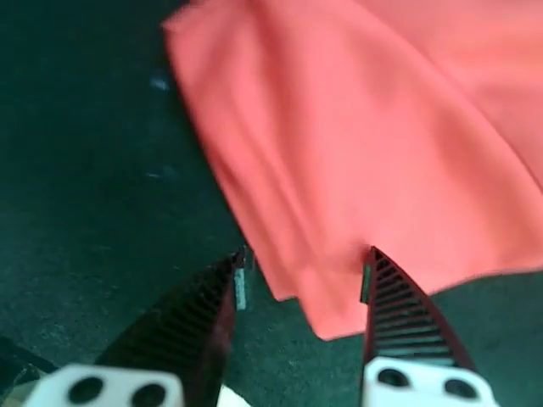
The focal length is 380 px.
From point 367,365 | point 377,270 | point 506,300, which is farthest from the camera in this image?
point 506,300

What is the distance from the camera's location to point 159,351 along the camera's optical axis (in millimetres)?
85

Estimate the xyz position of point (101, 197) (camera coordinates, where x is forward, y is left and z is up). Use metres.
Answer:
(0.155, 0.066, 0.000)

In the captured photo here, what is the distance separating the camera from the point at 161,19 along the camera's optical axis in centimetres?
12.3

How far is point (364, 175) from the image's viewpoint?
0.466 ft

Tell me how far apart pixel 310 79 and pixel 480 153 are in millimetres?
64

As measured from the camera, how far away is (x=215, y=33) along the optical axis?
12.3 centimetres

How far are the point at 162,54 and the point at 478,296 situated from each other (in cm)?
16.0

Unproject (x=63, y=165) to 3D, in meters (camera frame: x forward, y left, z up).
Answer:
(0.149, 0.078, 0.012)

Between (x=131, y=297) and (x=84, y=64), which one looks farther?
(x=131, y=297)

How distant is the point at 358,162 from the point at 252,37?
2.21 inches

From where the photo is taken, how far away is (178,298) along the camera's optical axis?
0.103 meters

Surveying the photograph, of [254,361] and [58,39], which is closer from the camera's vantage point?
[58,39]

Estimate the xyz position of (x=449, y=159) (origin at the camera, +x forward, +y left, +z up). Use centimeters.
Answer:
(13.8, -6.5, 1.3)

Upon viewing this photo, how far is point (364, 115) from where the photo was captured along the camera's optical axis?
0.436 ft

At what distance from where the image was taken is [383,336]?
90 mm

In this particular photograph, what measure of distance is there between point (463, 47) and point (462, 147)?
0.109 ft

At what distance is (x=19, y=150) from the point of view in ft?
0.482

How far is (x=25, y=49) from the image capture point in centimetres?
12.9

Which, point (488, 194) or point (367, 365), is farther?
point (488, 194)

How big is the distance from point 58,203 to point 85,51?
64 mm

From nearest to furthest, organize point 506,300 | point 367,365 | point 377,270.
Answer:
point 367,365
point 377,270
point 506,300

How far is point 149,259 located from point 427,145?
121mm
